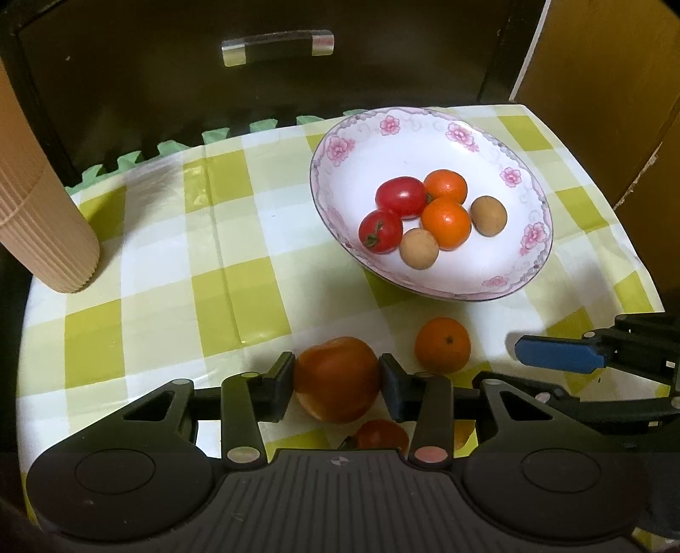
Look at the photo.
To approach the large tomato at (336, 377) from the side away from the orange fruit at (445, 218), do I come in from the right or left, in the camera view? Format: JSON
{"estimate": "left"}

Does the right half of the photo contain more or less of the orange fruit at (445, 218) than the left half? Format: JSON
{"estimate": "more"}

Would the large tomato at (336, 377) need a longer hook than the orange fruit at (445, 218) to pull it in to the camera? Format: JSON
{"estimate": "no"}

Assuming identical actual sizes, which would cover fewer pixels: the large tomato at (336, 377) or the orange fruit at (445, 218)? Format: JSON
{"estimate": "the orange fruit"}

